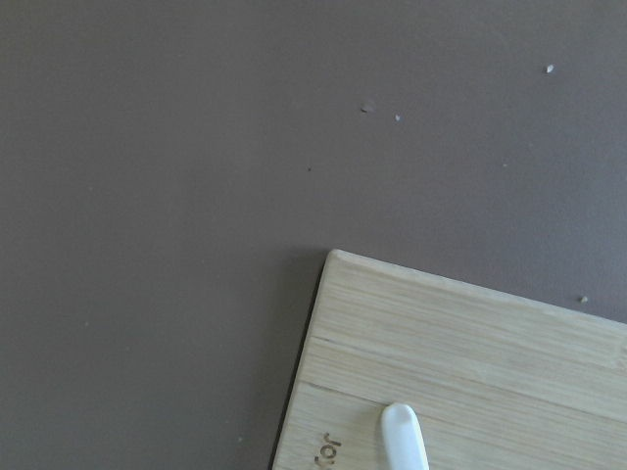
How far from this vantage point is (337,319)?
211 millimetres

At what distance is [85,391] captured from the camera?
0.24 m

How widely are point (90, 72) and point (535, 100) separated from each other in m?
0.22

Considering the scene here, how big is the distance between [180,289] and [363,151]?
11.7 cm

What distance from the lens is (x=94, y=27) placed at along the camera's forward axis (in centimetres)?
22.7

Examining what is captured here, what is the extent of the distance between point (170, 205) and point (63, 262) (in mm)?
67

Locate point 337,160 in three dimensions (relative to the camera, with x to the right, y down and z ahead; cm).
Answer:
(1.1, -3.6, 22.2)

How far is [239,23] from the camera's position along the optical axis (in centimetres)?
22.0

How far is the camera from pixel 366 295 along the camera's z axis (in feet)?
0.69

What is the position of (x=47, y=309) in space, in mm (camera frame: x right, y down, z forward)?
(-143, 41, 243)

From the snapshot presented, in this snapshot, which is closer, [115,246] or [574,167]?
[574,167]

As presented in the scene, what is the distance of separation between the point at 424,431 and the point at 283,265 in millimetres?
103

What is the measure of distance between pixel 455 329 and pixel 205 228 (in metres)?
0.13

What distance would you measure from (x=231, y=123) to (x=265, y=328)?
105 millimetres

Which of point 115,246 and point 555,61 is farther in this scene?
point 115,246

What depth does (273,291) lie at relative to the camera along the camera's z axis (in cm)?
23.1

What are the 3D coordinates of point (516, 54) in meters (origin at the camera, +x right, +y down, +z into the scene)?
(0.094, -0.084, 0.211)

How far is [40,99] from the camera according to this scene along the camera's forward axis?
23.2 cm

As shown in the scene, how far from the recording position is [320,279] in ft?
0.75

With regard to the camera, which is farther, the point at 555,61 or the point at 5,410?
the point at 5,410

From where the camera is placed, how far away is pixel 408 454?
20.0 cm
